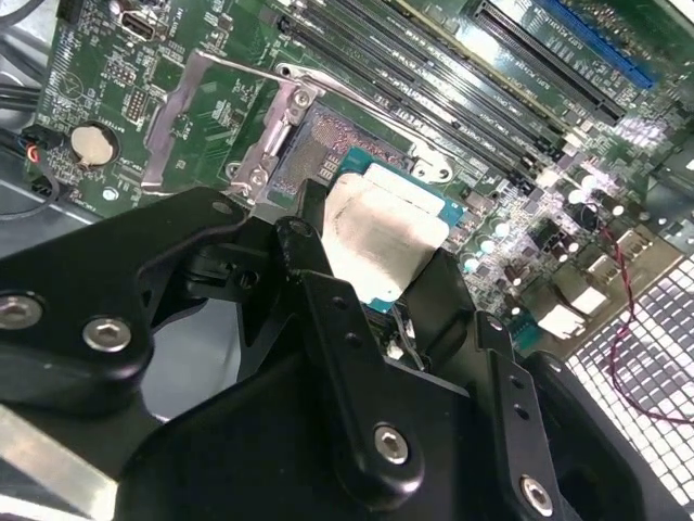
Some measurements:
### Depth estimate for the socket near (325, 147), please.
1) 22 cm 2) 13 cm
1

### Checking: how far is the cpu near (380, 233) from my camera right now?
1) 27 cm 2) 49 cm 3) 15 cm 4) 90 cm
3

### Tell me the distance from the viewpoint to the spot at pixel (424, 51).
1) 19 cm 2) 37 cm
1

### Please report the distance between the lens and the spot at pixel (599, 37).
1) 11 cm 2) 19 cm
2

